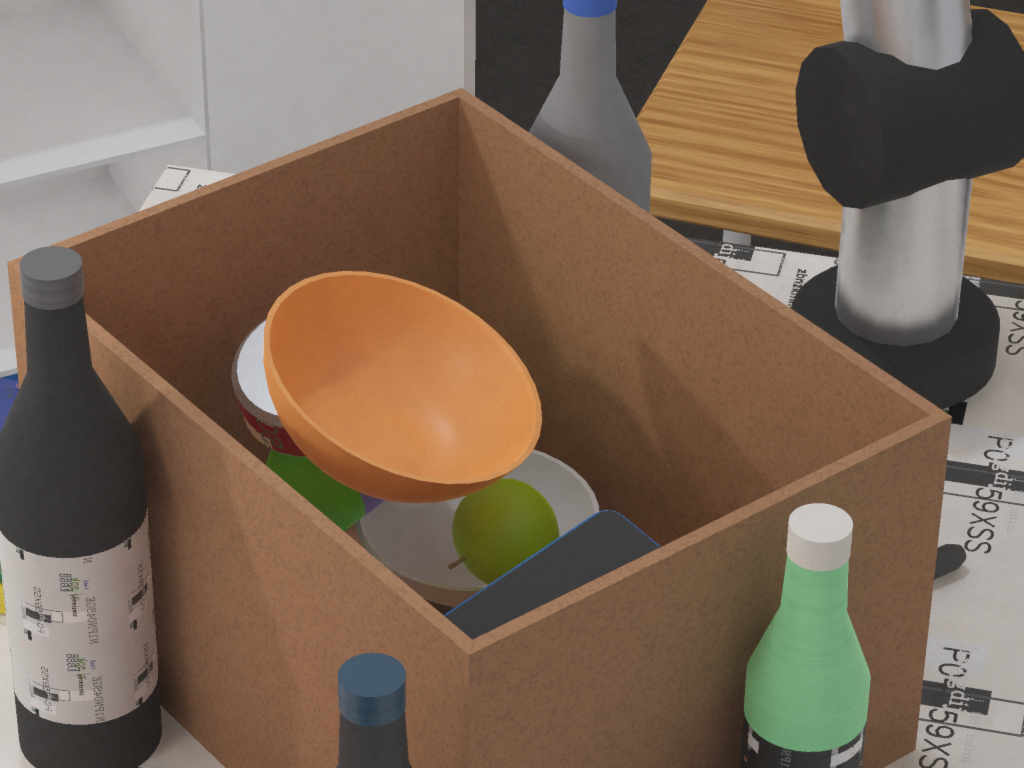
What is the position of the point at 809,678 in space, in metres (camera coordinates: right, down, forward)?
(0.141, 0.140, 1.565)

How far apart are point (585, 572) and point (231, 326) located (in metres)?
0.304

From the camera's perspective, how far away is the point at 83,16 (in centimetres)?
317.6

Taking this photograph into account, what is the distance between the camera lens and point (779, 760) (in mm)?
1592

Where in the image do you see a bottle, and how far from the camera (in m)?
(809, 657), 1.563 m

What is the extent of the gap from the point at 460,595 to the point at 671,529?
0.136 m

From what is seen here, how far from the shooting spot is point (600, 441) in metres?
1.886

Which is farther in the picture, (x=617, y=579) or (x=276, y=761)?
(x=276, y=761)

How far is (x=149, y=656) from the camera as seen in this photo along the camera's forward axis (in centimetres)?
171.3

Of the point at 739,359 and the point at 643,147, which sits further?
the point at 643,147

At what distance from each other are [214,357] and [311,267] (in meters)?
0.075

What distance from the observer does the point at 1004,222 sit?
2.795m

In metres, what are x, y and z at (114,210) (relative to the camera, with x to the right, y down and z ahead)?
(-0.394, -0.172, 3.266)

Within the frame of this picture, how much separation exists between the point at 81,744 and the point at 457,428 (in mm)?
258

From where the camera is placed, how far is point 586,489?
6.137 ft

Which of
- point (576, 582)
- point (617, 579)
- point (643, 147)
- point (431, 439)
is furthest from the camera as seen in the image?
point (643, 147)

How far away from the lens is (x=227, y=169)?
3.005 meters

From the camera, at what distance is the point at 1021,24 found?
3074mm
